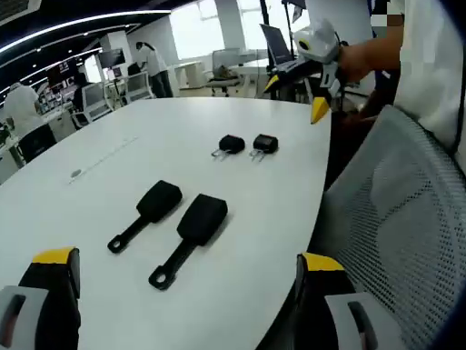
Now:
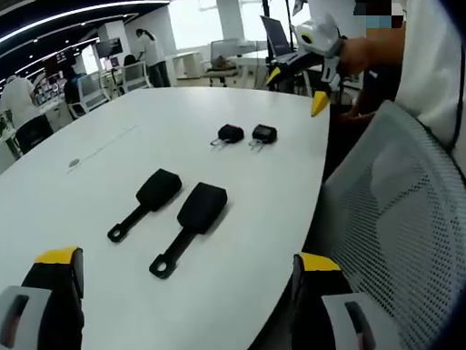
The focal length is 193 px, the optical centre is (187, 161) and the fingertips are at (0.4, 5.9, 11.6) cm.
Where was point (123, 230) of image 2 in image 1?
[123, 241]
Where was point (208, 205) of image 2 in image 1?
[208, 216]
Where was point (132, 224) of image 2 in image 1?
[132, 235]
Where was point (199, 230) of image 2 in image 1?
[199, 242]
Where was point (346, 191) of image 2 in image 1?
[348, 199]
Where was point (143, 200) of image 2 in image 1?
[143, 211]
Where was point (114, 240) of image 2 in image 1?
[114, 251]
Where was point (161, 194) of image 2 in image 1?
[161, 205]
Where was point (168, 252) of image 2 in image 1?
[168, 263]
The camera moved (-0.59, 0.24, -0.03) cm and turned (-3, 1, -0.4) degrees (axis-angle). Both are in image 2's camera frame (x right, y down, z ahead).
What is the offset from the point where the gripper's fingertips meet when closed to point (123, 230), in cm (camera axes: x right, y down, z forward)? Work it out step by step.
Same point in image 1: (123, 241)
Lens distortion: too large to triangulate
Depth ≈ 28.0 cm
Right of the camera ≈ -10.2 cm
Down from the camera ≈ 11.0 cm
From the fingertips = (right, down, depth) - fingertips = (-10.2, 11.0, 28.0) - (0.4, 5.9, 11.6) = (-10.6, 5.1, 16.4) cm
Is that point where the fingertips would close? no
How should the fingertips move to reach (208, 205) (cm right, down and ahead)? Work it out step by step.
Same point in image 1: (208, 216)
Lens distortion: small
With the camera's turn undone = (208, 216) rotated by (3, -1, 0.4) degrees = (204, 205)
Disparity in x = 204 - 208 = -4 px, too small to triangulate
Depth ≈ 26.8 cm
Right of the camera = (x - centre x) × depth / focal length = (208 - 187) × 26.8 / 193 = 2.9 cm
Down from the camera = (y - centre y) × depth / focal length = (205 - 161) × 26.8 / 193 = 6.1 cm
From the fingertips = (right, down, depth) - fingertips = (2.9, 6.1, 26.8) - (0.4, 5.9, 11.6) = (2.5, 0.2, 15.2) cm
Is that point where the fingertips would close? no
